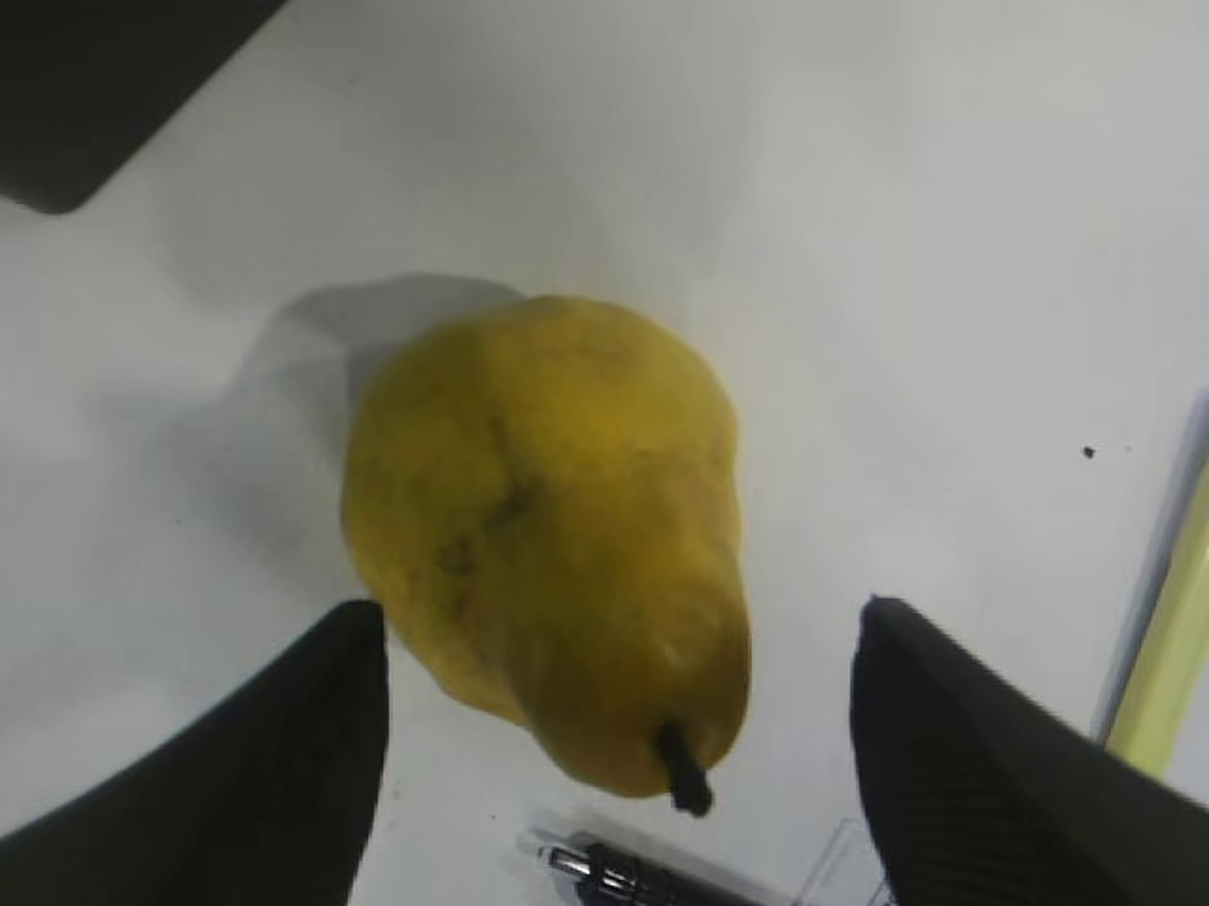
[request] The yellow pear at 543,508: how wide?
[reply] around 5.8cm
